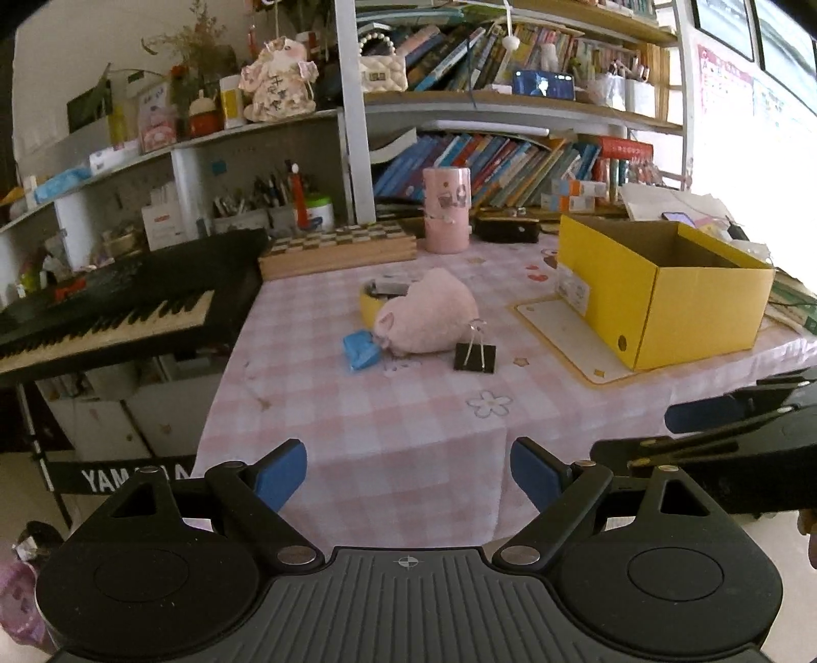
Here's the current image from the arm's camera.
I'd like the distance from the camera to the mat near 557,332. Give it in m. 0.446 m
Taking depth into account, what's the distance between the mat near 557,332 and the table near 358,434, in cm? 27.4 cm
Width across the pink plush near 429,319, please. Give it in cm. 10.8 cm
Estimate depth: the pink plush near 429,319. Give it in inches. 15.4 in
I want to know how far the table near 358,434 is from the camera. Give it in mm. 322 mm
